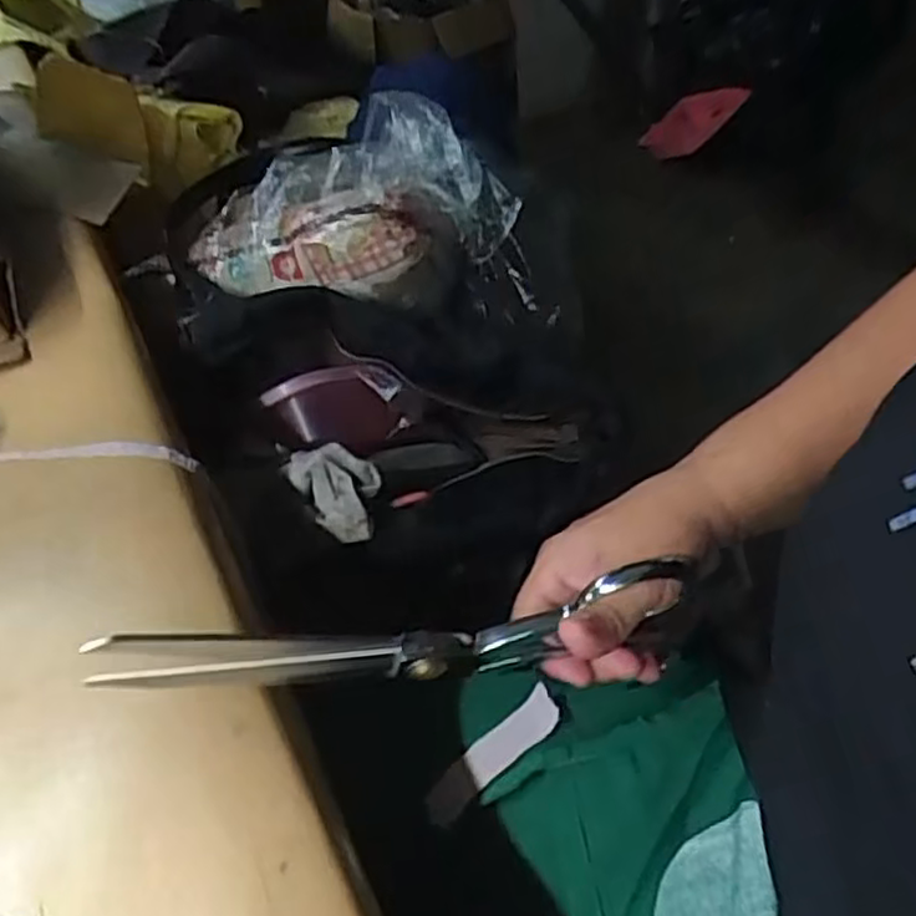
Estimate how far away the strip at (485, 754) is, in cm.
42.9
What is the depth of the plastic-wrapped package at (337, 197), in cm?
59.7
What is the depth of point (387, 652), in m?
0.311
